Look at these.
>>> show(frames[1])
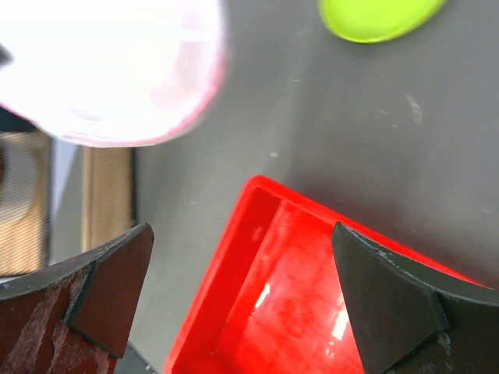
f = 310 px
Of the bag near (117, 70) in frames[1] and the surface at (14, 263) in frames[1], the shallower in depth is the bag near (117, 70) in frames[1].
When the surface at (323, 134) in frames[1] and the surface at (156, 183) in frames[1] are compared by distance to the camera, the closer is the surface at (323, 134) in frames[1].
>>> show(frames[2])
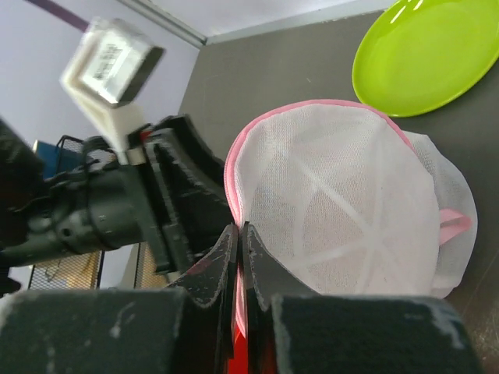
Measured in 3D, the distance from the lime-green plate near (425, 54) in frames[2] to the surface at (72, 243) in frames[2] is 370 millimeters.
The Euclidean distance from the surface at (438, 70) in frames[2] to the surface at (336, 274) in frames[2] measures 263 millimeters.
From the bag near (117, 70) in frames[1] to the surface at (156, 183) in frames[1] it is 366 millimeters.
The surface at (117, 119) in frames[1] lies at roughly 214 millimeters from the camera.
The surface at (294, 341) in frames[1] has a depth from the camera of 379 millimeters.
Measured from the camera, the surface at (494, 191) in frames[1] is 295 millimeters away.
